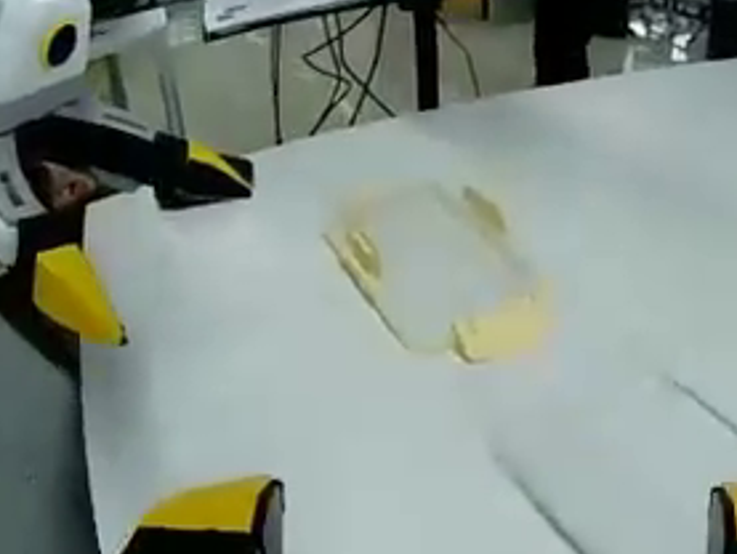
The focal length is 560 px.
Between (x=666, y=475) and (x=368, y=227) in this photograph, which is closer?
(x=666, y=475)

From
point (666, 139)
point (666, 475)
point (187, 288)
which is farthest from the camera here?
point (666, 139)

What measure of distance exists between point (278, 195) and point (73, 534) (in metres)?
0.339

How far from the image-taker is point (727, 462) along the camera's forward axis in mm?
223

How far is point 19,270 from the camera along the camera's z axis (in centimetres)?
21.8

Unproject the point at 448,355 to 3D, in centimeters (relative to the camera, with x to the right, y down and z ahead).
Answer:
(4.5, 4.5, 31.7)

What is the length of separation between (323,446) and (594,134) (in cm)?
45.9

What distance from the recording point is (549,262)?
37.8cm

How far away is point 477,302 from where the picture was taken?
350mm

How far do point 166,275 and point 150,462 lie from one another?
0.574 ft

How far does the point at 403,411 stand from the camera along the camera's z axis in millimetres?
286

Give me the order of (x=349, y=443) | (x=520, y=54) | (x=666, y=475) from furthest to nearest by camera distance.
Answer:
(x=520, y=54) → (x=349, y=443) → (x=666, y=475)

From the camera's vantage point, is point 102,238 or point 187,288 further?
point 102,238

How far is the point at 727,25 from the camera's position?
9.992 ft

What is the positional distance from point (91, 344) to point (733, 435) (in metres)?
0.391

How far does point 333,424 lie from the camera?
284mm

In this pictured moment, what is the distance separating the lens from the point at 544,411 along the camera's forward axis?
10.75 inches

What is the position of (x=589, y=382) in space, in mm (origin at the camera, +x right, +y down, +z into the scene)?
(117, 59, 284)

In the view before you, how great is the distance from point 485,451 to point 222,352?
0.169 meters

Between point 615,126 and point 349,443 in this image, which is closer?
point 349,443

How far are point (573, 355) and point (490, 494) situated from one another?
0.104 metres

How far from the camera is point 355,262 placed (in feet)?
1.242

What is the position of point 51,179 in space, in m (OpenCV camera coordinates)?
(-0.190, -0.050, 0.290)
